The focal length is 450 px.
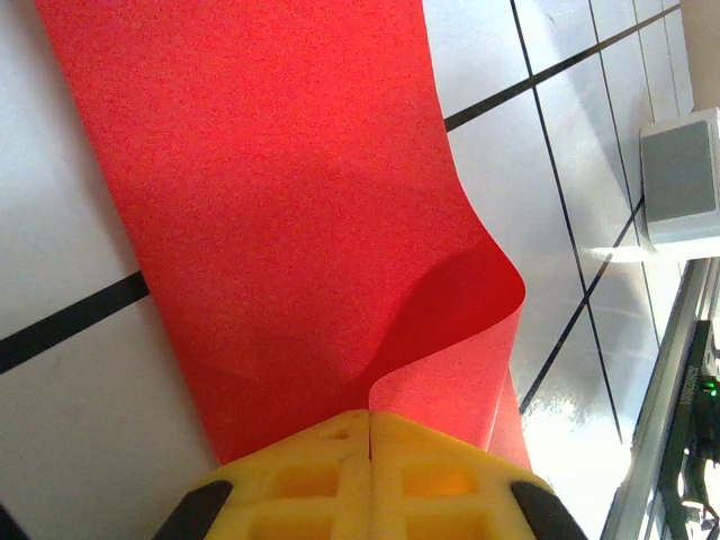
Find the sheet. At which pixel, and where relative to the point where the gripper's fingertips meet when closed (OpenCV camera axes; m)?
[282,203], offset (-0.016, -0.048, -0.005)

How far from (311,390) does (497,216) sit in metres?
0.095

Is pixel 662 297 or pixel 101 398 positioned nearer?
pixel 101 398

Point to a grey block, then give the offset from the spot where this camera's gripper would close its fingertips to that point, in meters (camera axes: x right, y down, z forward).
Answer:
[681, 173], offset (0.197, -0.095, 0.176)

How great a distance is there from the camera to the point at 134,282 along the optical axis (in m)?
0.070

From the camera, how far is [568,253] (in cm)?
19.5

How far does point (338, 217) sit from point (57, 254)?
0.173 ft

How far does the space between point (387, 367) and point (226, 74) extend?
7.1cm

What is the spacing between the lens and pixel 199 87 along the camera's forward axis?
0.076m

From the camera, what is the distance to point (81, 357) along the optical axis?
0.211 ft

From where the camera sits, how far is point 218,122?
0.259ft

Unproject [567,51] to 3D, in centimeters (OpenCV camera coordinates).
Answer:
(9.9, -10.5, 20.8)

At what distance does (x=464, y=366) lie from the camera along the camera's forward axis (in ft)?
0.418

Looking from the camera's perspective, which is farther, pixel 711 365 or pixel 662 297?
pixel 711 365

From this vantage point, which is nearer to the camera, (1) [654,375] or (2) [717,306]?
(1) [654,375]

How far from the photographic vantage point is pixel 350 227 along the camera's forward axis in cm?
10.0

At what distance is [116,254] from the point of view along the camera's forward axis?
68mm

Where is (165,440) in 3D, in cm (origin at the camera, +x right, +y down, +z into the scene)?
(-3.1, 2.7, 7.2)

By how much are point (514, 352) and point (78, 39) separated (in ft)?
0.479
